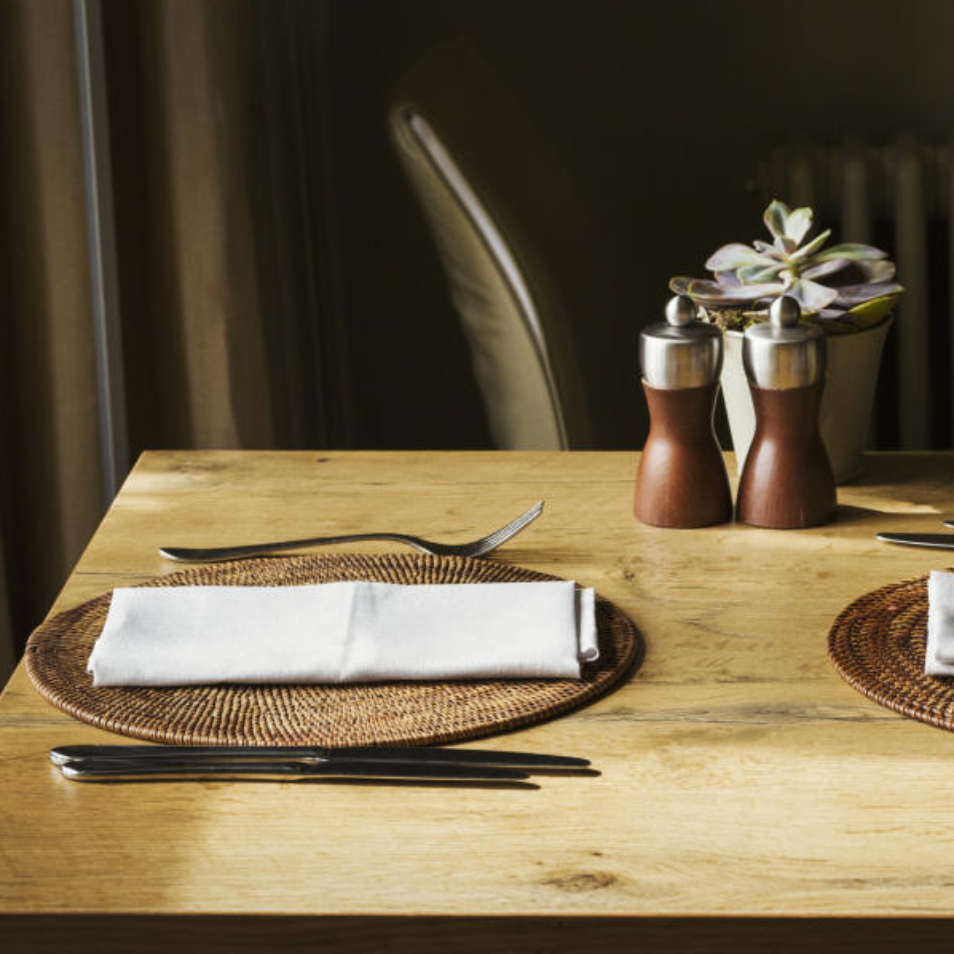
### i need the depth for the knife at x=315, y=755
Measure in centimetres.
127.2 cm

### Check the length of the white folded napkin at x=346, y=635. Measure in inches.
9.7 in

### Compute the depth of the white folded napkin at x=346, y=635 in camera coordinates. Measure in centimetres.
138.2 cm

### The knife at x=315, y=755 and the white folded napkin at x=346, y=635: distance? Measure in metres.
0.119 m

